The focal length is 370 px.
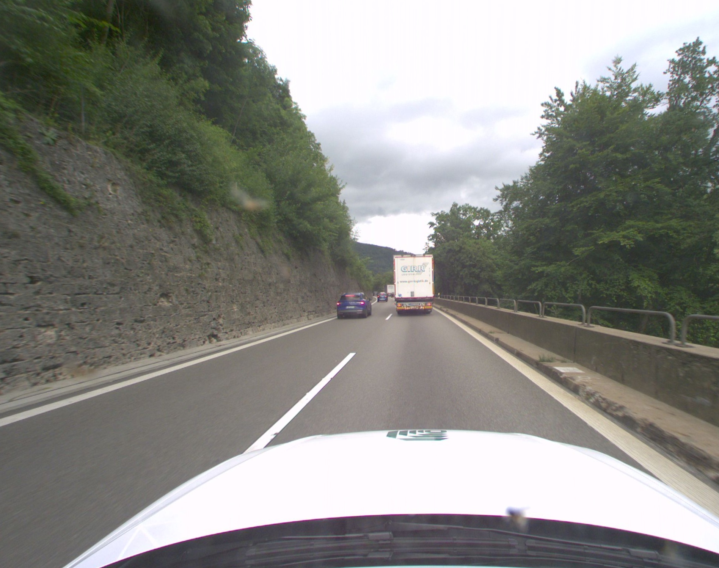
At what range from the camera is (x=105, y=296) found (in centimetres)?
870

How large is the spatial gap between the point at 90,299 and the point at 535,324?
389 inches

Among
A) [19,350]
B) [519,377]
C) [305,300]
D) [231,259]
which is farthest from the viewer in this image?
[305,300]

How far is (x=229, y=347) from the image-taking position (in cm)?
1143

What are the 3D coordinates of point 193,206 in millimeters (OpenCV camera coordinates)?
(-5346, -2542, 13189)

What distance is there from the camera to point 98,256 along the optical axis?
8863 millimetres

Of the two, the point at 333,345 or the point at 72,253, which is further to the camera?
the point at 333,345

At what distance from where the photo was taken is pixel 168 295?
35.1 feet

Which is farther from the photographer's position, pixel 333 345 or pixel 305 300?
pixel 305 300

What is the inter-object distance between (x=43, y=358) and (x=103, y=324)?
1458mm

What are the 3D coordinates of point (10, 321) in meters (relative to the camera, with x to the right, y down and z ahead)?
(-5.46, 0.60, 6.75)

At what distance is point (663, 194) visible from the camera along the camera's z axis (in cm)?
2127

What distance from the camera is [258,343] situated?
12273mm

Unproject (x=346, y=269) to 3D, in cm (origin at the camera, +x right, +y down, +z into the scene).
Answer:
(-107, -155, 4081)

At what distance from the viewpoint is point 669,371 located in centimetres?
396

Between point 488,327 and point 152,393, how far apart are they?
35.6ft

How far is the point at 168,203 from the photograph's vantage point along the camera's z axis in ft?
38.7

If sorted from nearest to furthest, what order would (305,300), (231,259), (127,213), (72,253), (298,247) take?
1. (72,253)
2. (127,213)
3. (231,259)
4. (305,300)
5. (298,247)

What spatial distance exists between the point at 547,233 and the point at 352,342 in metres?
24.9

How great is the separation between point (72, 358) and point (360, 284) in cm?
4521

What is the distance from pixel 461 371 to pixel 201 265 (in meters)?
9.23

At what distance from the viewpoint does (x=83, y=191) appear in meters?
8.98

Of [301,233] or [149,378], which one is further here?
[301,233]
